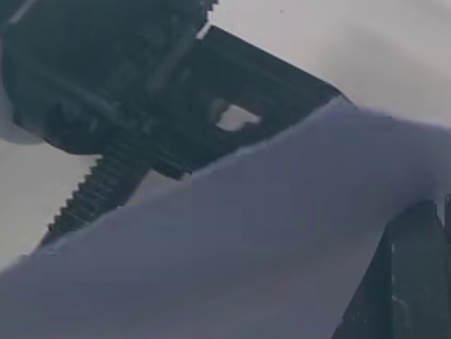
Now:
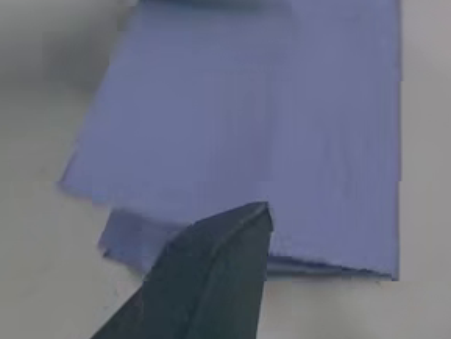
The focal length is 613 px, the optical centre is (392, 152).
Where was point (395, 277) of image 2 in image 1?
hidden
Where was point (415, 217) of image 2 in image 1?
hidden
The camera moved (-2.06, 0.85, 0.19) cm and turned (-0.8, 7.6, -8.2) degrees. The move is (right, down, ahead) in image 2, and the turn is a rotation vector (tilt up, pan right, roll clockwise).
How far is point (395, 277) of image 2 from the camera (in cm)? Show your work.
Match in image 1: hidden, so can't triangulate
Depth ≈ 14.6 cm
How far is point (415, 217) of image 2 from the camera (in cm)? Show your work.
Match in image 1: hidden, so can't triangulate
Depth ≈ 15.7 cm
